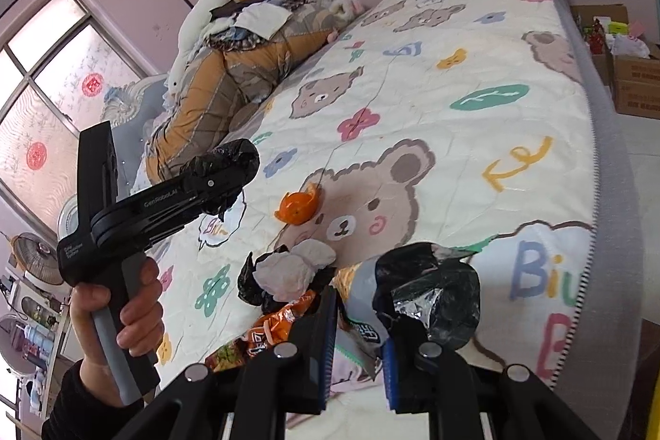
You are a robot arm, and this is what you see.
In the real world, the longest dimension of the orange peel at (299, 206) is about 0.069 m.
Comparing how far the orange peel at (299, 206) and the white tissue at (290, 272) are from the camera, the nearer is the white tissue.
